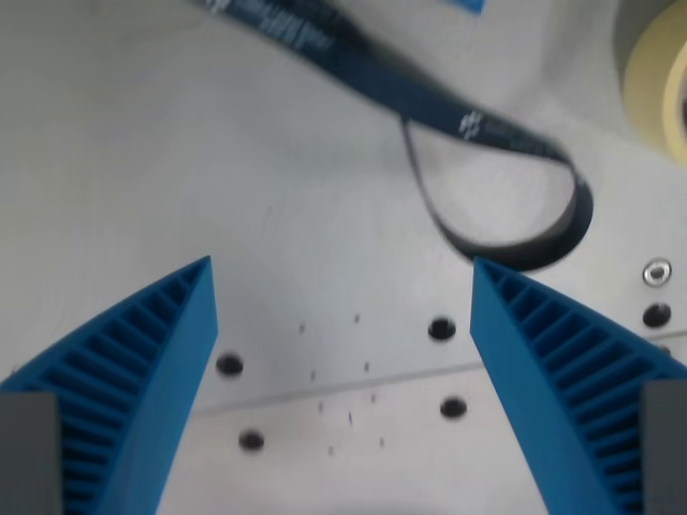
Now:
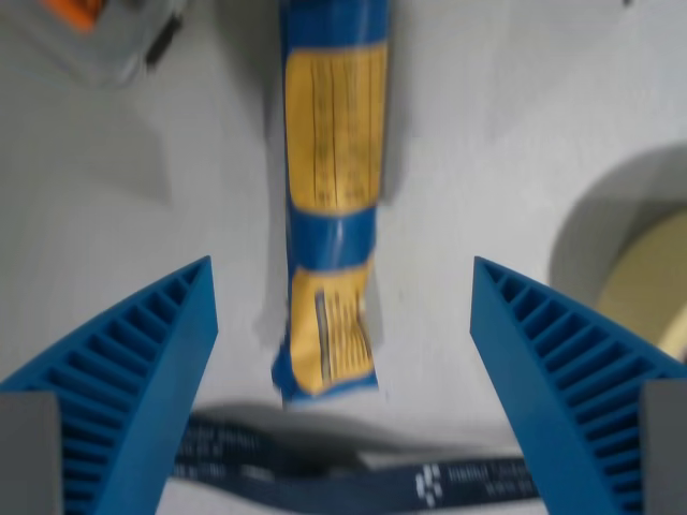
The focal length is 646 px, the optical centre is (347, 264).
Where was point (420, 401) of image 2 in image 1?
[488, 62]
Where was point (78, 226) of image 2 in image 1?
out of view
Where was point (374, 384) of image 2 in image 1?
[476, 11]
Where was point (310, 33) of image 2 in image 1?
out of view
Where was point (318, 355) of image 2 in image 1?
out of view
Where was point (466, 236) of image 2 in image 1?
out of view
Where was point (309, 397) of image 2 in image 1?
out of view
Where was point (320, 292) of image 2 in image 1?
out of view
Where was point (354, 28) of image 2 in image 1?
out of view
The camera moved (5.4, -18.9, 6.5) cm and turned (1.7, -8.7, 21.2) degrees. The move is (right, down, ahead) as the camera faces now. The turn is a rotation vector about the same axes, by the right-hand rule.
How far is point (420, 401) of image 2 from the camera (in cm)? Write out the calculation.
In image 1: (488, 62)
Lens distortion: small
With the camera's turn undone = (488, 62) rotated by (-1.7, 8.7, -21.2) degrees = (508, 19)
Disparity in y = 19 - 401 = -382 px
Pixels from centre = 19 - 264 = -245 px
Depth = (focal length * move down - pixels from centre * move ahead) / disparity = (646 * (-18.9) - (-245) * 6.5) / (-382) = (-12209.4 - (-1592.5)) / (-382) = -10616.9 / (-382) = 27.8 cm
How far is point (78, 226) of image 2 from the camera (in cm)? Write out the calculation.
In image 1: out of view, so can't triangulate
Estimated depth: about 24.8 cm
